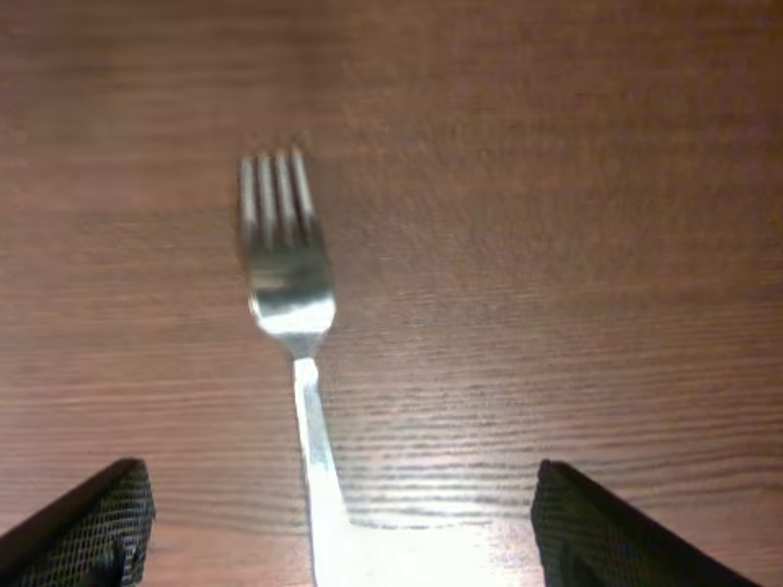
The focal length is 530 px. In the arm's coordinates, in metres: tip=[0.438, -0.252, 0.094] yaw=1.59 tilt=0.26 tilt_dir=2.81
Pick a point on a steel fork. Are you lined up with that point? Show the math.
Steel fork: pixel (291, 326)
Spot straight below the gripper: (312, 341)
Offset right in the picture ≈ -0.008 m
Offset up in the picture ≈ 0.008 m
Picture right, in the arm's axes = (cos(yaw), sin(yaw)) = (cos(1.59), sin(1.59)) = (-0.019, 1.000)
Picture up, in the arm's axes = (-sin(yaw), cos(yaw)) = (-1.000, -0.019)
Move = offset right × picture right + offset up × picture up = -0.008 × (-0.019, 1.000) + 0.008 × (-1.000, -0.019) = (-0.008, -0.008) m
Target = tip + move = (0.438, -0.252) + (-0.008, -0.008) = (0.430, -0.260) m
Length of the move = √((-0.008)² + (-0.008)²) = 0.011 m
Lined up (within 0.02 m)? 0.011 < 0.02, so yes
